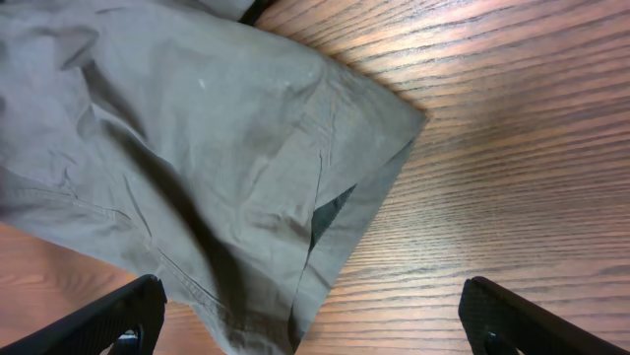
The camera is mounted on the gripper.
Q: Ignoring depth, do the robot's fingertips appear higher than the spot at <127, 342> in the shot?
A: yes
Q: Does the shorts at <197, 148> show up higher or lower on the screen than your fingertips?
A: higher
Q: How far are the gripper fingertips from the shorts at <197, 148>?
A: 0.192 m
